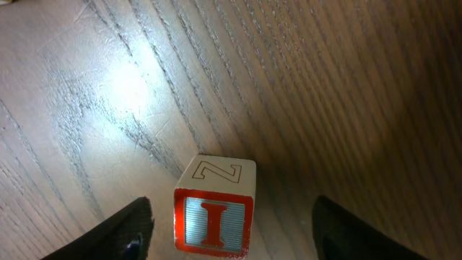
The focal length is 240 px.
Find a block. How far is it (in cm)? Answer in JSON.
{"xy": [217, 183], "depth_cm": 8.8}
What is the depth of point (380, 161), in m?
0.103
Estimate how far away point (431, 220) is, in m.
0.108
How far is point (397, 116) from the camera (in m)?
0.096
